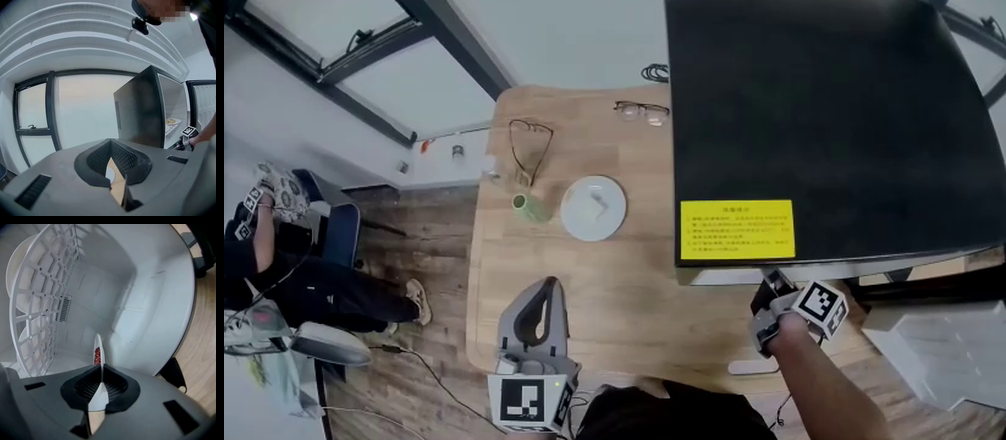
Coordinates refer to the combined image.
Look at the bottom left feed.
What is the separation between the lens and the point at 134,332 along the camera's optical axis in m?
0.100

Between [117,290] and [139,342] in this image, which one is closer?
[139,342]

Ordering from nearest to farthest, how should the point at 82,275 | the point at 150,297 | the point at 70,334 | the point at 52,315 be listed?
the point at 150,297
the point at 52,315
the point at 82,275
the point at 70,334

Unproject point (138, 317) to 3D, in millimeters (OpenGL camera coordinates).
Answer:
(51, 24, -101)

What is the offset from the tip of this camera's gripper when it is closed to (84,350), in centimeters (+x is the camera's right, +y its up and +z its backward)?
(-8.6, -2.6, -14.9)

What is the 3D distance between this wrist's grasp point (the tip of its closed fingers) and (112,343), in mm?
65

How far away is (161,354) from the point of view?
56 millimetres

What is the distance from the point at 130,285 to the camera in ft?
0.481

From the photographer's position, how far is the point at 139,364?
74 mm

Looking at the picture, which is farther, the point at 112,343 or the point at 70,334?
the point at 70,334

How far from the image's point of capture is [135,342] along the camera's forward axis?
92 mm

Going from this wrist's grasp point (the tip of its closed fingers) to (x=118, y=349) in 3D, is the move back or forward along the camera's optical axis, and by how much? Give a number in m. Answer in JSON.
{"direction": "forward", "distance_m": 0.023}

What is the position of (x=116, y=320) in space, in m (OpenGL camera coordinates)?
(0.025, 0.030, -0.170)

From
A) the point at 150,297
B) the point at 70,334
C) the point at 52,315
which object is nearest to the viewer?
the point at 150,297

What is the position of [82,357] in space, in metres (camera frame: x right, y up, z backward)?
(-0.112, -0.116, -0.256)

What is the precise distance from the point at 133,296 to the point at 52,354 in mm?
307

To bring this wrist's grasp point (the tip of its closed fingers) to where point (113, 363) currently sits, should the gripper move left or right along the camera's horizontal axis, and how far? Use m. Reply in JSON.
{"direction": "right", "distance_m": 0.028}

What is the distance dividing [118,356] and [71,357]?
21.8 cm

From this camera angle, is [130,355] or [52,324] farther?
[52,324]

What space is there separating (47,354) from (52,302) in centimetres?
14.8

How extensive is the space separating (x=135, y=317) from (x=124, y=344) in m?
0.052

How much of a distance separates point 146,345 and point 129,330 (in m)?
0.044

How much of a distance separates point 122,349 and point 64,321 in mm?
211

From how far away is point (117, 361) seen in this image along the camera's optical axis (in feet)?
0.382

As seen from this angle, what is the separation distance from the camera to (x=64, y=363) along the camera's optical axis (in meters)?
0.195

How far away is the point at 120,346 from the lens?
0.408 feet

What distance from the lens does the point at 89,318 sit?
214 mm
